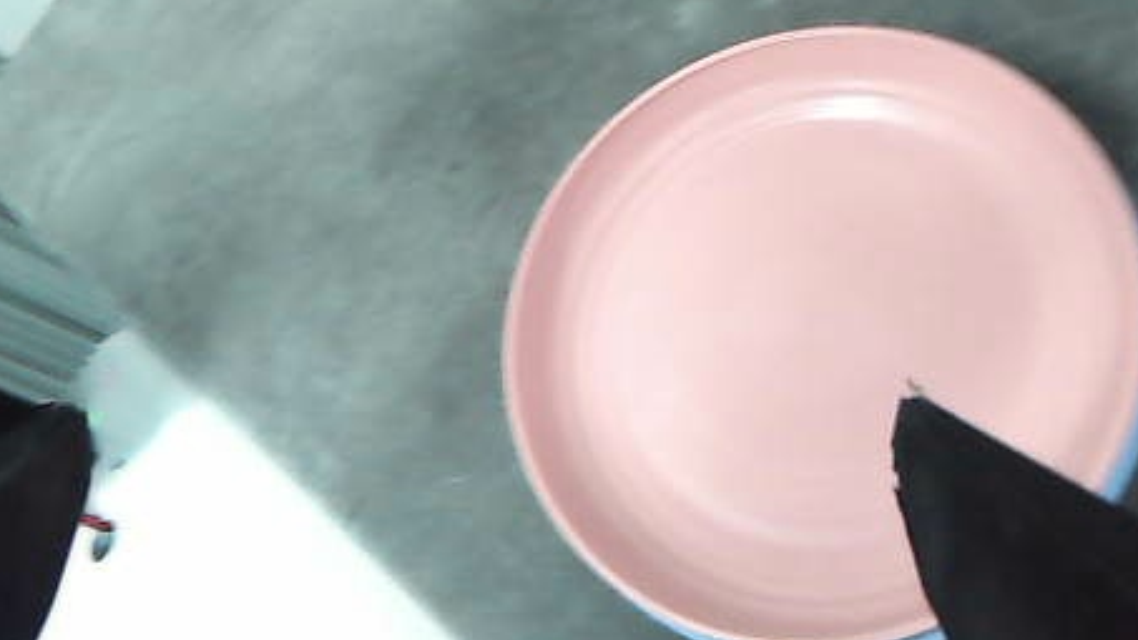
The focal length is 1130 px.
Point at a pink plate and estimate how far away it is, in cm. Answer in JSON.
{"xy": [832, 222], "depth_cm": 38.8}
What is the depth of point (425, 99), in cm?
56.0
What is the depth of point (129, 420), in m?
0.575
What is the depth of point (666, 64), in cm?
47.9
